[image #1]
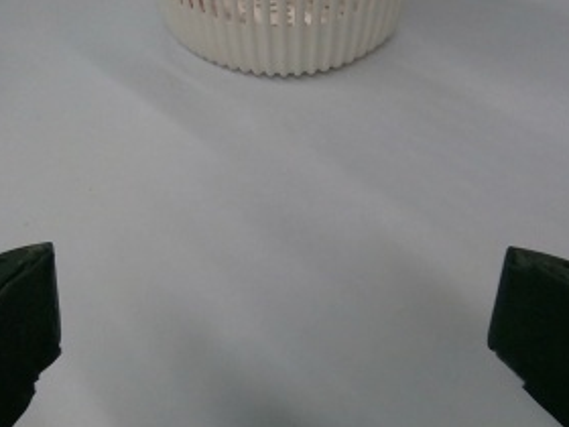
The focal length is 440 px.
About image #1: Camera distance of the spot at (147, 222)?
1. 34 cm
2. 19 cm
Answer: 2
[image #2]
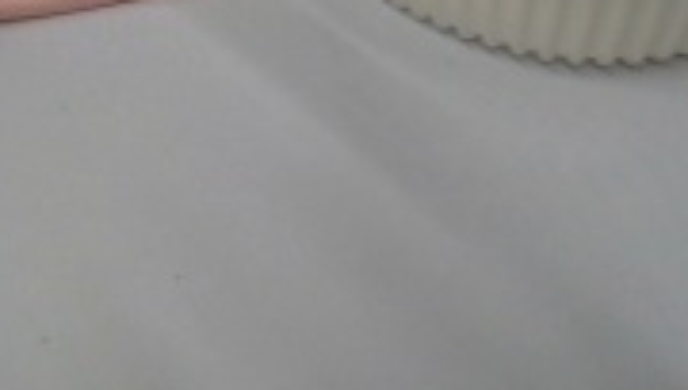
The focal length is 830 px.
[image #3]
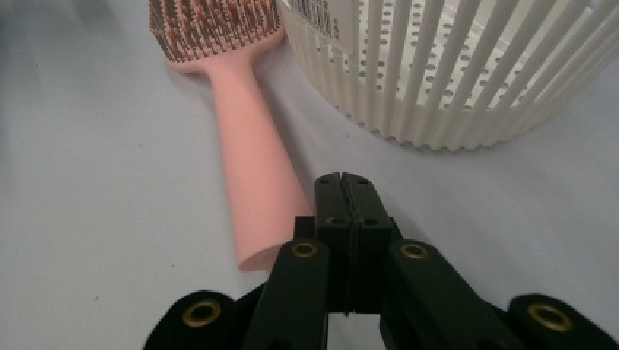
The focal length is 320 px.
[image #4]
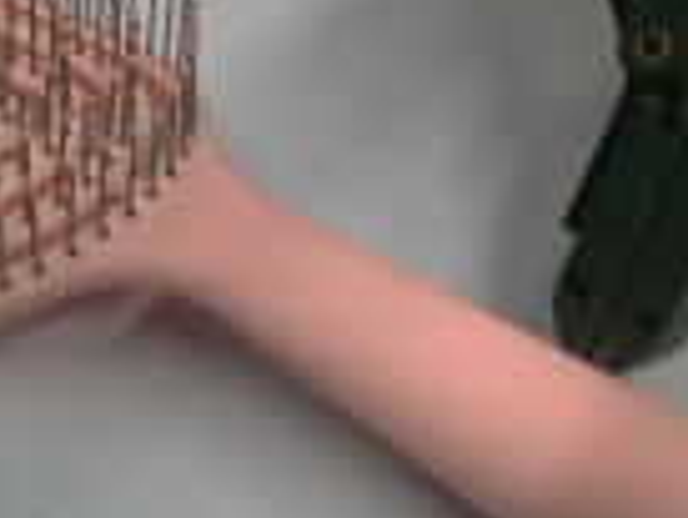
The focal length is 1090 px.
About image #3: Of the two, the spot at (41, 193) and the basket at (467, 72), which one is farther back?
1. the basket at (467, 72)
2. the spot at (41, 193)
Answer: 2
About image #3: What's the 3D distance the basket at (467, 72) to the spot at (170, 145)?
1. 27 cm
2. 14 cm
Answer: 2
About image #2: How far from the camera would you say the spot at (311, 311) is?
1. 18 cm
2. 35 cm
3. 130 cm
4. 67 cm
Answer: 1
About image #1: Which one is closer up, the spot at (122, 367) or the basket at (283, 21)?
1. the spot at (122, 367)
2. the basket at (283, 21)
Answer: 1
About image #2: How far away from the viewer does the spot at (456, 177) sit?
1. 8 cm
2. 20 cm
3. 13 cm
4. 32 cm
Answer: 2
